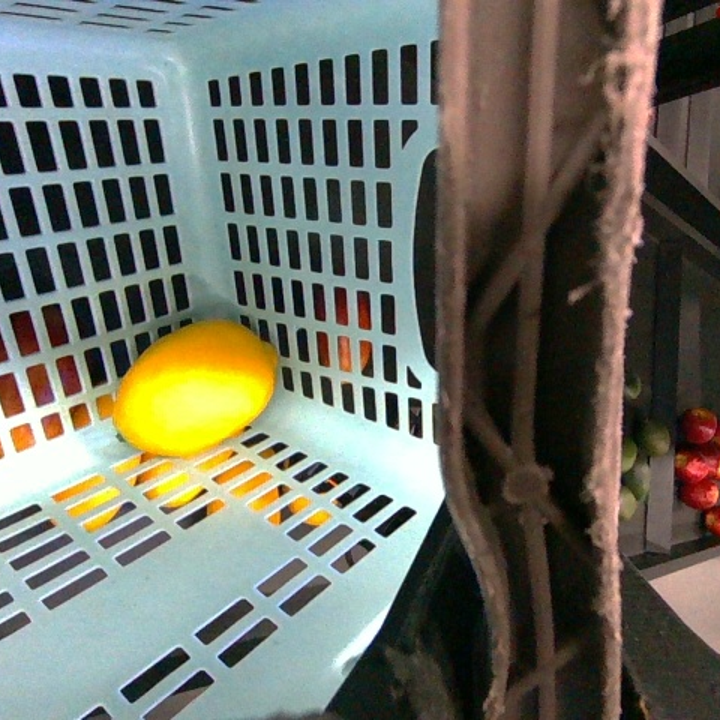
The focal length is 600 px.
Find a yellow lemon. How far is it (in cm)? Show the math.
Pixel: (194, 389)
Endpoints: (137, 448), (253, 332)
Size in the image = sqrt((253 - 137)^2 + (448 - 332)^2) = 164 px
Physical size ≈ 8.1 cm
Depth = focal length * physical size / size in the image = 600 * 8.1 / 164 = 29.6 cm
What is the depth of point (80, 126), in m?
0.27
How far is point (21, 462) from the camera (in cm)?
27.4
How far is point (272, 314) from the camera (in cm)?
32.5
